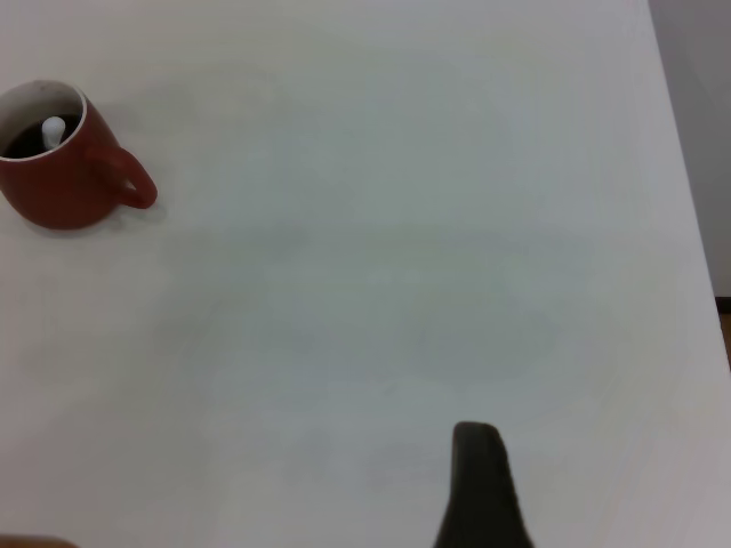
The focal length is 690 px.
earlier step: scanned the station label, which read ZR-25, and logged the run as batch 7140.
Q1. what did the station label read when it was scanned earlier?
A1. the station label read ZR-25.

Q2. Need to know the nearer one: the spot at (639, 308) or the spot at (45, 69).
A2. spot at (639, 308)

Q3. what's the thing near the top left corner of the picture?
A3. it's a red mug with a pale inside and a handle.

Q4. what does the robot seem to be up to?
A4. maybe moving in to handle the mug

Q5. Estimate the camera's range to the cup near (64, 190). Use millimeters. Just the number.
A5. 521

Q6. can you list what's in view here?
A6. there's a red mug with a small white-tipped thing in it, a pale tabletop, a dark gripper finger at the bottom, and the edge of something brownish in the bottom left corner.

